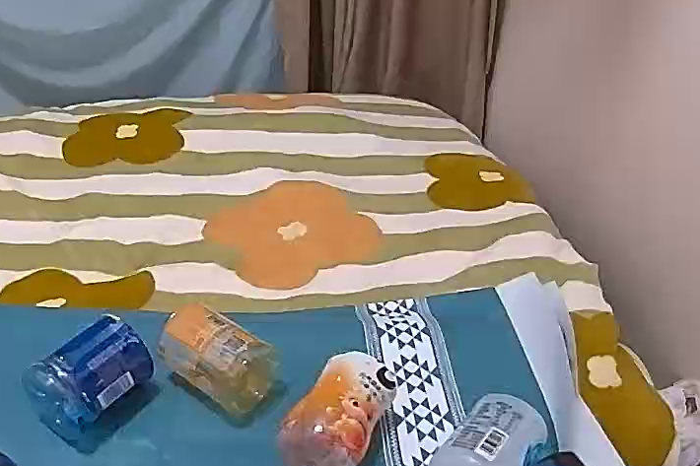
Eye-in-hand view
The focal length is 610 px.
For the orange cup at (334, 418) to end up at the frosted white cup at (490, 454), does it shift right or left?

right

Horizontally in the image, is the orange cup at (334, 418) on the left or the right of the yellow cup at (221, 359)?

right

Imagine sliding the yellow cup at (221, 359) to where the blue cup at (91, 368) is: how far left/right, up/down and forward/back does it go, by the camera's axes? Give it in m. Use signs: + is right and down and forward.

[-0.093, 0.007, -0.014]

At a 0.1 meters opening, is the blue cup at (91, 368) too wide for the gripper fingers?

no

